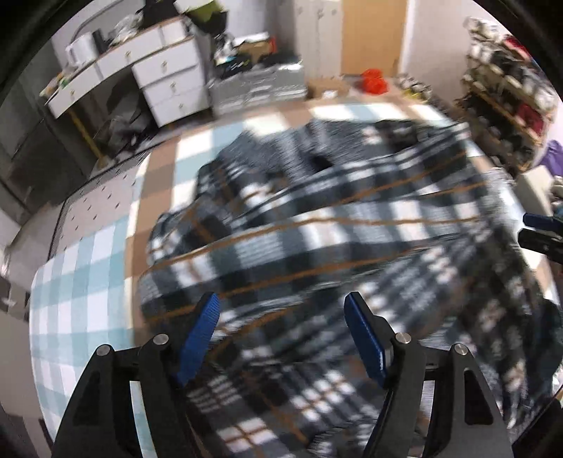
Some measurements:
the point at 147,351 range from camera - 2.5 in
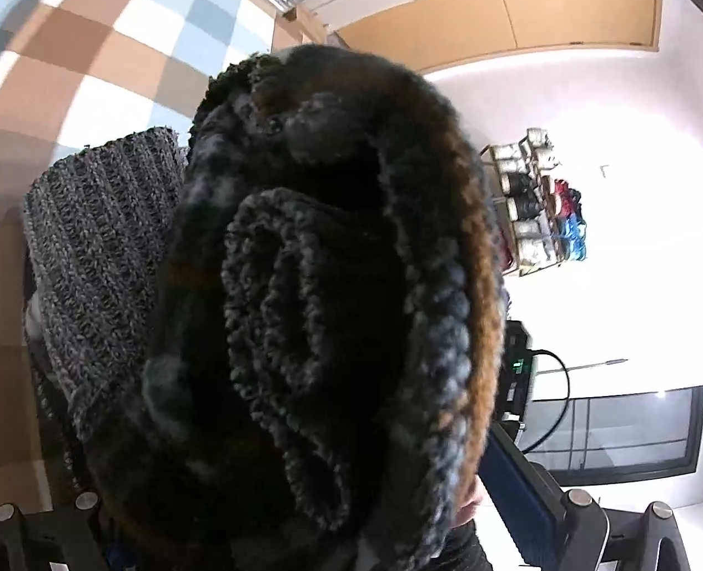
the point at 88,119 range from camera - 8.1 in
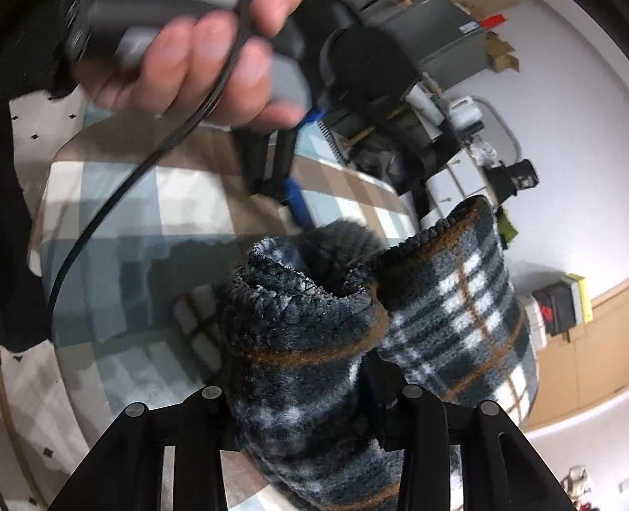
the point at 215,81 range from camera - 2.9 in
